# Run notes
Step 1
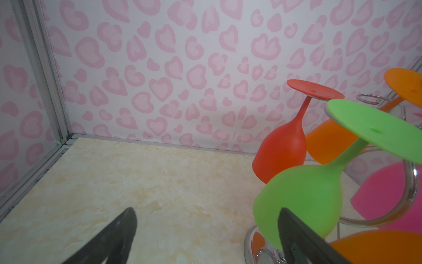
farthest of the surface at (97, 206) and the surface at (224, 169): the surface at (224, 169)
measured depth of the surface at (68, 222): 295 mm
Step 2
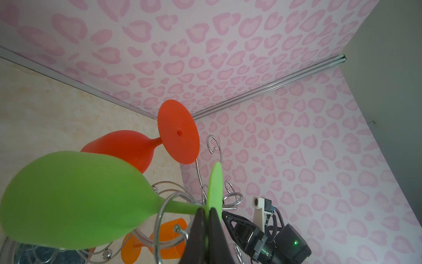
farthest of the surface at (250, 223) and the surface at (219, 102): the surface at (219, 102)
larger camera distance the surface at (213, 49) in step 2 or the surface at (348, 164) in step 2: the surface at (348, 164) in step 2
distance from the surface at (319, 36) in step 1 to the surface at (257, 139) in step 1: 385 mm
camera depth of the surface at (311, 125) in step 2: 740 mm
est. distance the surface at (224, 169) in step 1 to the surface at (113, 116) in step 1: 419 mm
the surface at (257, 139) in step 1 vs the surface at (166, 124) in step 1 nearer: the surface at (166, 124) in step 1
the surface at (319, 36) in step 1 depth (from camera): 469 mm
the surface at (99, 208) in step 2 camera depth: 89 mm
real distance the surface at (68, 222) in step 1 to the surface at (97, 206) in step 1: 50 mm
